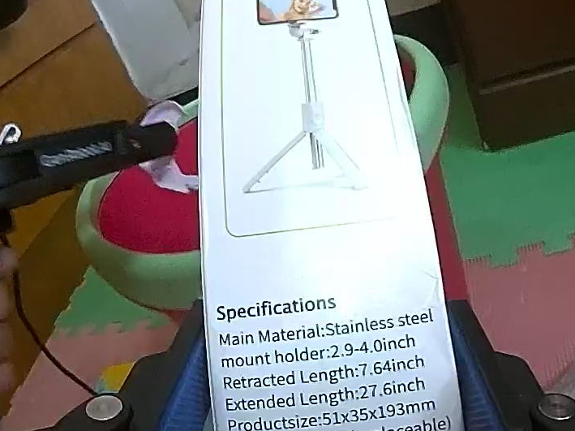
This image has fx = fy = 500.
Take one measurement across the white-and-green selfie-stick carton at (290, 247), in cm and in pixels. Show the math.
Real size ≈ 5.0 cm
Edge pixels: (203, 259), (432, 230)
Size in the image = √((432 - 203)² + (259 - 230)²) = 231 px
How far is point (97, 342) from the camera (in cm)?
61.9
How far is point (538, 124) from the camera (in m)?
0.61
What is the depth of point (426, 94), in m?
0.25
